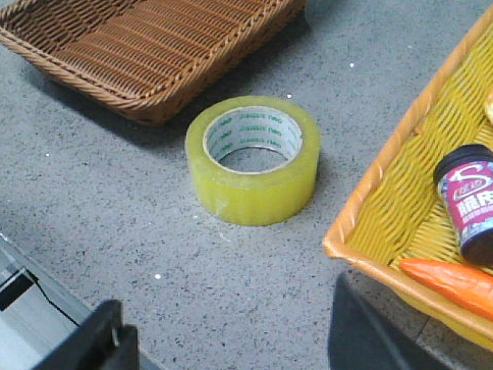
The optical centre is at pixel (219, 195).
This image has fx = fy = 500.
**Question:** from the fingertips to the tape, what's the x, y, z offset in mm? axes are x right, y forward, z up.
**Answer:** (32, 271, 30)

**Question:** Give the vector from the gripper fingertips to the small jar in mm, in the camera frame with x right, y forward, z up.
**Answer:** (176, 244, 42)

